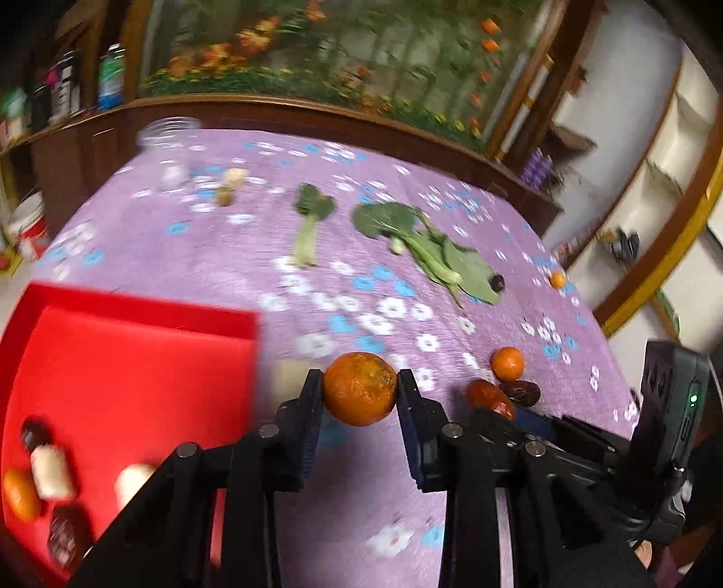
What's the length of the vector from point column 492, row 177 to point column 224, row 449, in mm?
1580 millimetres
Which is nearest the camera out of point column 548, row 354 and point column 531, row 175?
Point column 548, row 354
How much distance lies between point column 514, row 359 and point column 340, row 74, point to point, in mm?
1238 millimetres
